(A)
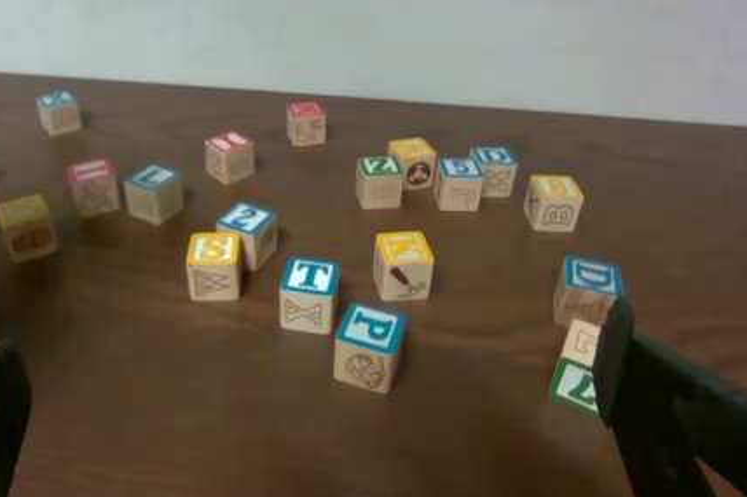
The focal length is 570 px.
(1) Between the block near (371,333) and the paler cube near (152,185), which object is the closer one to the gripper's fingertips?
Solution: The block.
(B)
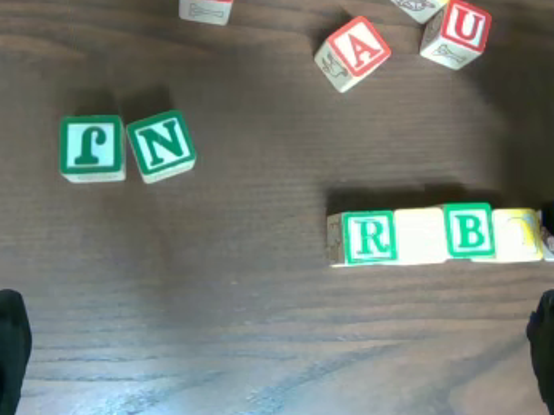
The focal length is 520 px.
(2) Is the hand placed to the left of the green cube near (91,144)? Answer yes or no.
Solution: No.
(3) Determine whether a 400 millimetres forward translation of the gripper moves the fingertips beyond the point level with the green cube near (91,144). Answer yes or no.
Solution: Yes.
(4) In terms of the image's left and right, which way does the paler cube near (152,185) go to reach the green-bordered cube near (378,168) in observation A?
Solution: Right.
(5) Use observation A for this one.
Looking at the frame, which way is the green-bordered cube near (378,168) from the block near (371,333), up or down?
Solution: Up.
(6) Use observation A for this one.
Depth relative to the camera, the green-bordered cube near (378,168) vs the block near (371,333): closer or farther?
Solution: Farther.
